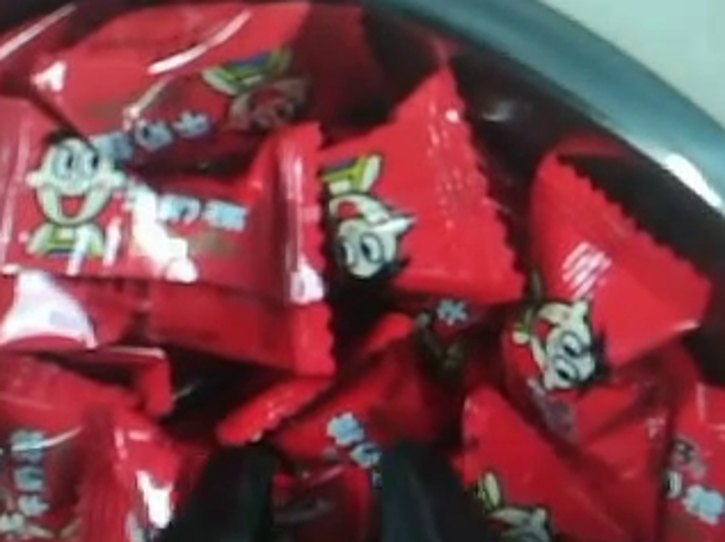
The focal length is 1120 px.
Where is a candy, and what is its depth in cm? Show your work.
Pixel: (415, 225)
Edges: (329, 233), (485, 181)
Apparent size = sqrt((485 - 329)^2 + (233 - 181)^2) = 164 px
True size: about 2.0 cm
Distance = focal length * true size / apparent size = 1120 * 2.0 / 164 = 13.7 cm
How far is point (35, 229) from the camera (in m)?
0.132
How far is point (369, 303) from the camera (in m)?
0.141
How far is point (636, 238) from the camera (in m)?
0.129
